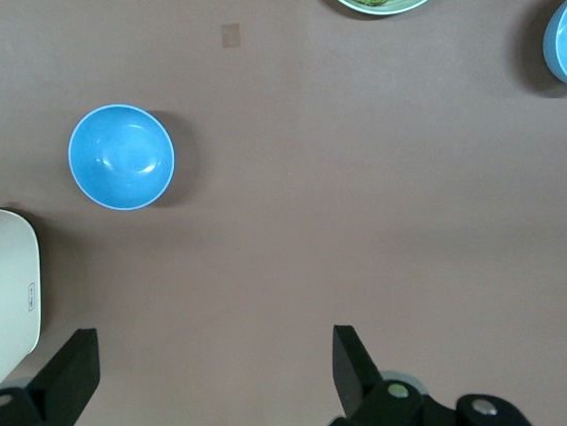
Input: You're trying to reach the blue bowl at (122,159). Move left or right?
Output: Left
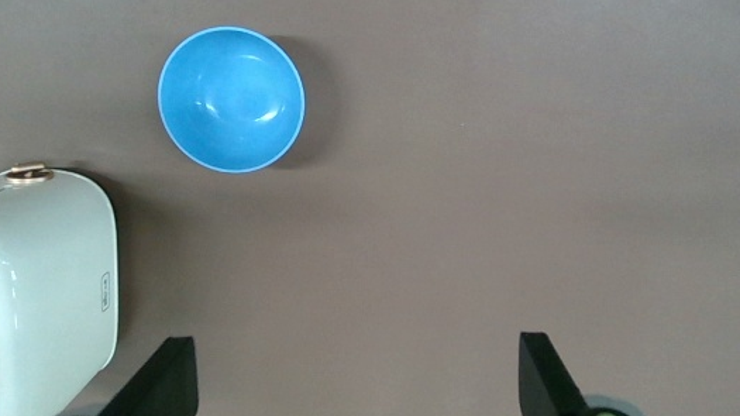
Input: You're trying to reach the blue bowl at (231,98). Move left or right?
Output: Left
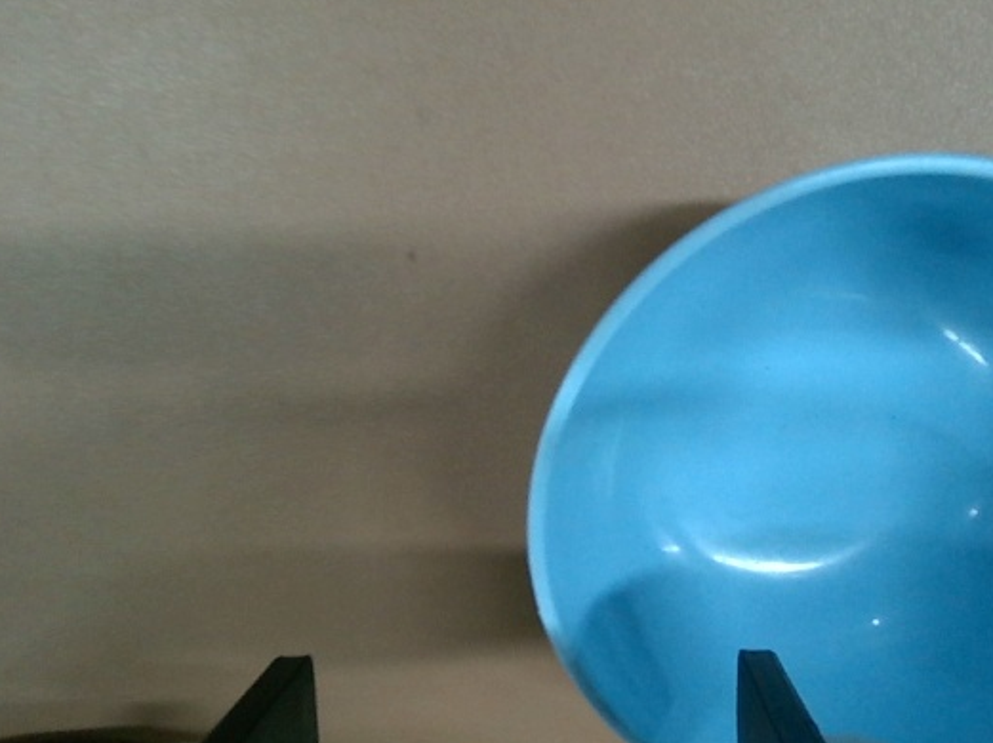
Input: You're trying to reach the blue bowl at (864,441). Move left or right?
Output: Right
